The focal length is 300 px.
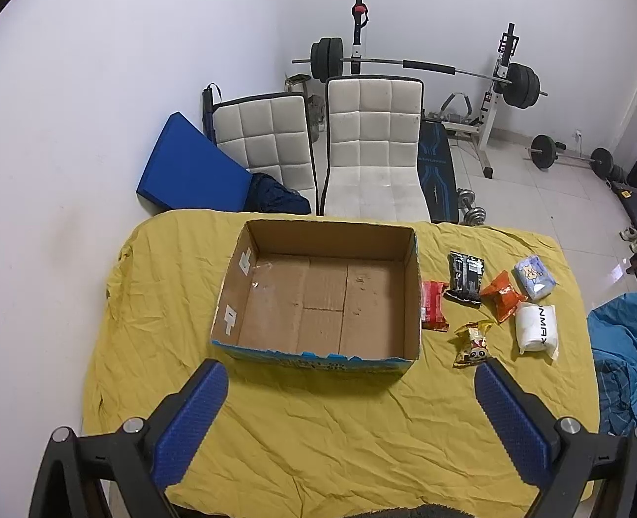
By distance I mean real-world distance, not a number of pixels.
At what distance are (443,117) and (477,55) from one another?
613mm

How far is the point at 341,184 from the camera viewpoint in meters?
1.264

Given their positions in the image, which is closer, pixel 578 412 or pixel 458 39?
pixel 578 412

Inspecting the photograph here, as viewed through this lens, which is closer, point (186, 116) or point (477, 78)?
point (186, 116)

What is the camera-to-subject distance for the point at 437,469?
15.72 inches

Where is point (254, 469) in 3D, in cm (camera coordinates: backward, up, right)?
(-42.9, -36.4, -12.3)

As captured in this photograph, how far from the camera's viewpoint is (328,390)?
50.8cm

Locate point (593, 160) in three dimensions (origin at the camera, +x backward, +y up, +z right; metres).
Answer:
(-1.857, 0.997, 2.579)

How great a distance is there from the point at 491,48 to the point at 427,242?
1922mm

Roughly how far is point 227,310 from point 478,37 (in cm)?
224.6

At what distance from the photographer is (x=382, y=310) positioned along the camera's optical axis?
579 mm

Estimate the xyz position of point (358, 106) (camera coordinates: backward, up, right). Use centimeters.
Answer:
(-112.6, 63.0, 15.3)

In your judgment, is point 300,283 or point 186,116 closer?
point 300,283

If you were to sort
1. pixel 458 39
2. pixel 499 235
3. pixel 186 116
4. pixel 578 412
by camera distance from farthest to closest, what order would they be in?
pixel 458 39
pixel 186 116
pixel 499 235
pixel 578 412

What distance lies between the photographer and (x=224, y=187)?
104.5 centimetres

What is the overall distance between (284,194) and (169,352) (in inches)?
30.84

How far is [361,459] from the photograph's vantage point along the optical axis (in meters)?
0.430

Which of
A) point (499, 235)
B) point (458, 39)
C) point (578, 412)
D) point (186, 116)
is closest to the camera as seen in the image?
point (578, 412)

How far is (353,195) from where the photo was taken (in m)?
1.217

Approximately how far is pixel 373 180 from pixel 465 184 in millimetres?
947

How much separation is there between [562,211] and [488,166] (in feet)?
2.167

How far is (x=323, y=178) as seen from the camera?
1.338m

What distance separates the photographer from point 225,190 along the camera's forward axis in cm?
104.8
